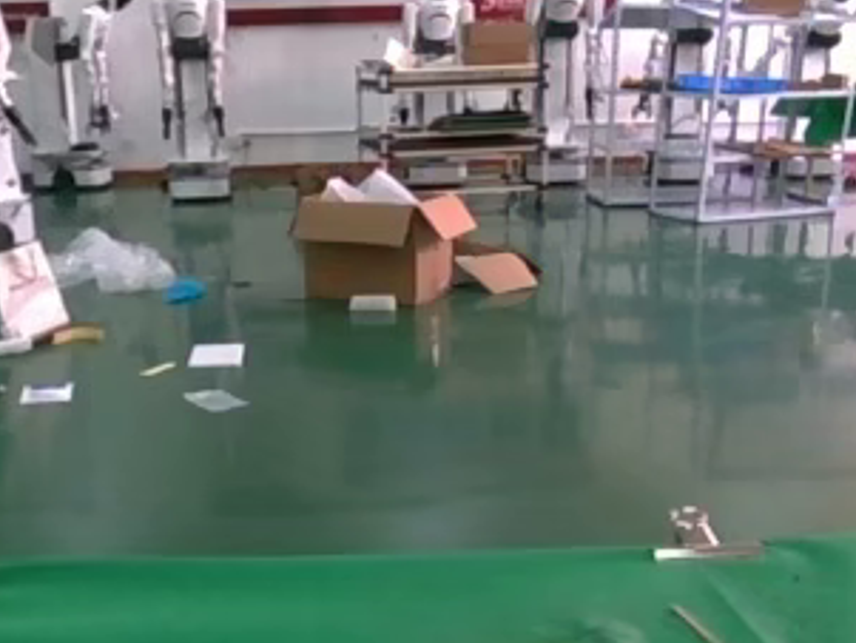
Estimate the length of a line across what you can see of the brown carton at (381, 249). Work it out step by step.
Real size ≈ 59.5 cm
Edge pixels: (303, 251), (451, 248)
Apparent size = sqrt((451 - 303)^2 + (251 - 248)^2) = 148 px
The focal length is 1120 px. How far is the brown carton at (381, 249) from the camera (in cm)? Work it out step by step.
Depth = focal length * real size / apparent size = 1120 * 59.5 / 148 = 450.3 cm
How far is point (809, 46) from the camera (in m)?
5.65
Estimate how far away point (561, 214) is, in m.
5.92
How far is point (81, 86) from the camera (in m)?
6.36
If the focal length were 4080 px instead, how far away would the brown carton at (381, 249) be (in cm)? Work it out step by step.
Depth = focal length * real size / apparent size = 4080 * 59.5 / 148 = 1640.3 cm
